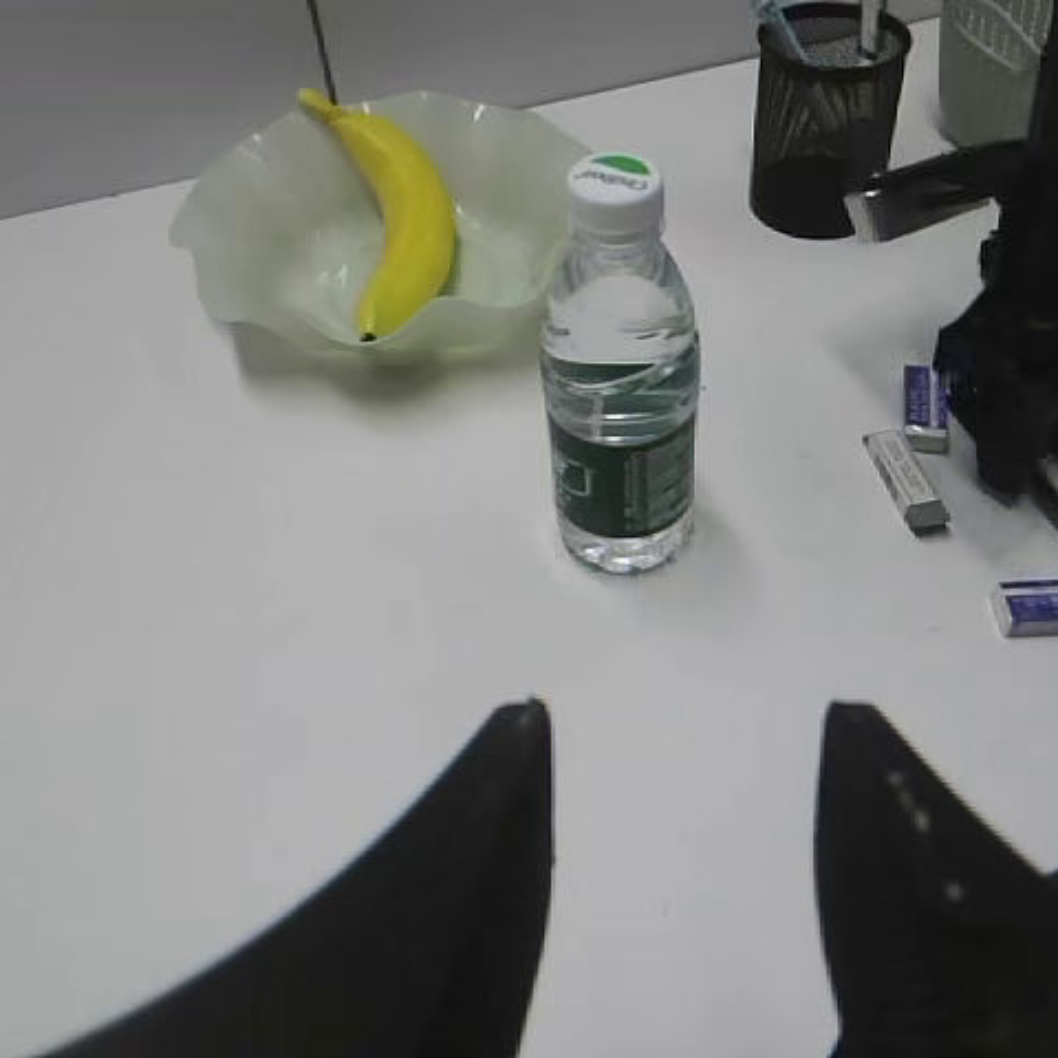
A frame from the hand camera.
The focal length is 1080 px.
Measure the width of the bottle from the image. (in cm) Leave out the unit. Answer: 5.5
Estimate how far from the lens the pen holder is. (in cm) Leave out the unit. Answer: 56.5
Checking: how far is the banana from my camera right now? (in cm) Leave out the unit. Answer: 57.4
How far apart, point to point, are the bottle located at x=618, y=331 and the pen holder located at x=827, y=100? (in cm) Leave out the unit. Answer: 26.9
